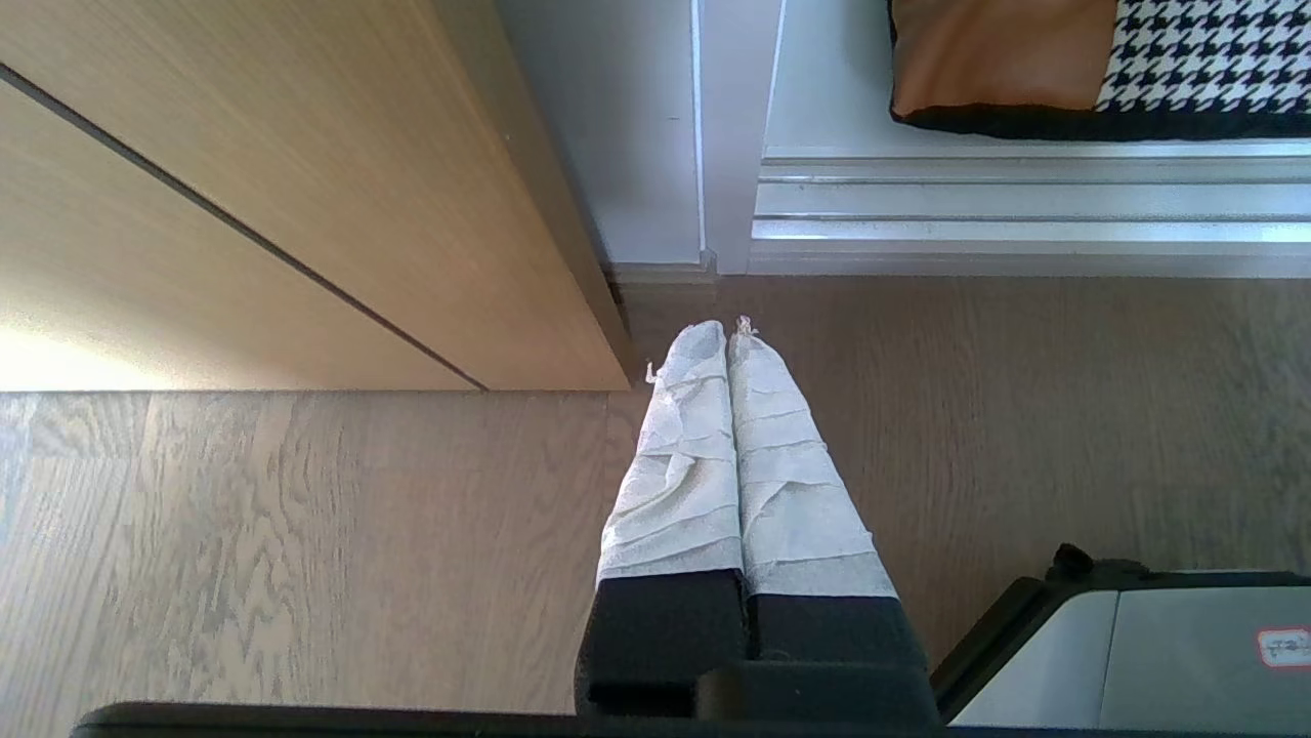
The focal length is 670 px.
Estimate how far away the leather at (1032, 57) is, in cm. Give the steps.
True span ≈ 18.2 cm
Opposite edges: (895, 57), (1108, 57)
Apparent span = 1108 - 895 = 213 px
Distance from the camera = focal length * true span / apparent span = 670 * 18.2 / 213 = 57.2 cm
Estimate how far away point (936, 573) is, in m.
0.660
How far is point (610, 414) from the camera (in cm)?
71.7
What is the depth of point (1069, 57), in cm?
58.3
